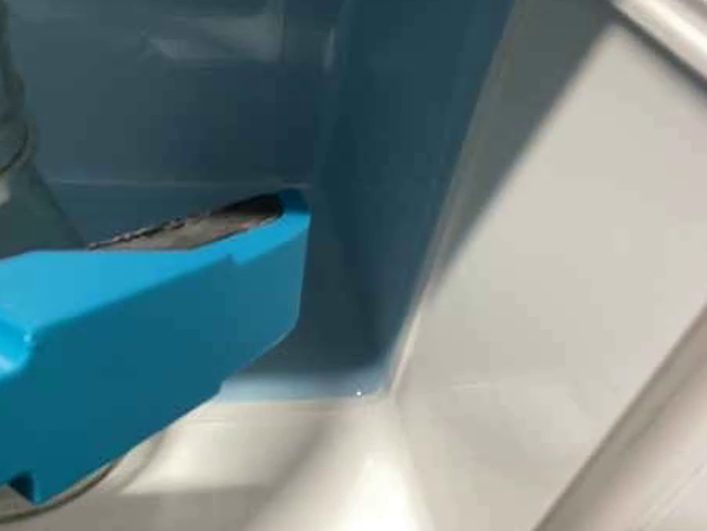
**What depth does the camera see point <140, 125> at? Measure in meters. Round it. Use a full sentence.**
Point <140, 125> lies at roughly 0.29 meters from the camera.

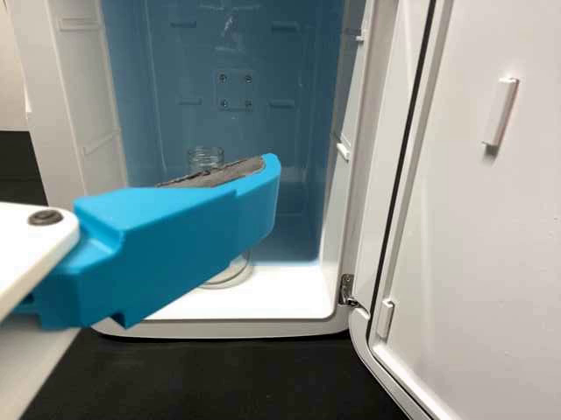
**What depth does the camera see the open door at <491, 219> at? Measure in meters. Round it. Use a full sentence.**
The open door at <491, 219> lies at roughly 0.22 meters from the camera.

